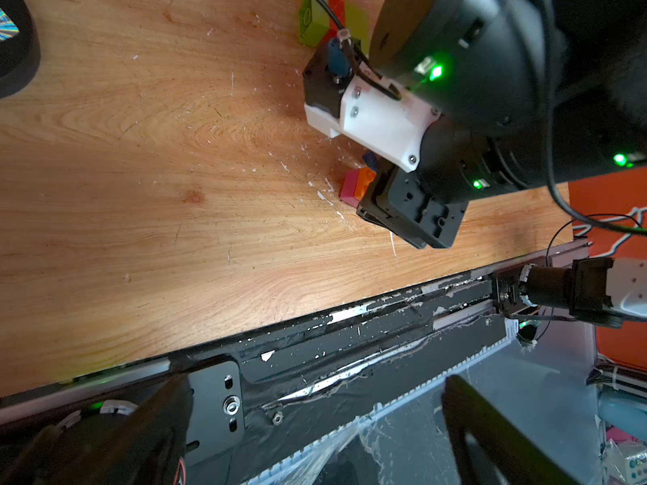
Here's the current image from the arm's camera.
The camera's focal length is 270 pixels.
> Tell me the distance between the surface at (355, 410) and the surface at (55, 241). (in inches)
I'd say 12.4 inches.
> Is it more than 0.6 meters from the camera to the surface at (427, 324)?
No.
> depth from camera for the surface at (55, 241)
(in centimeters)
18.5 centimeters from the camera.
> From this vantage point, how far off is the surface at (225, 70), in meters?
Looks like 0.254 meters.
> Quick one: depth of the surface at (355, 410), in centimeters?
Approximately 31.3 centimeters.
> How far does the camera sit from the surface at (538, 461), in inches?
Maybe 2.5 inches.
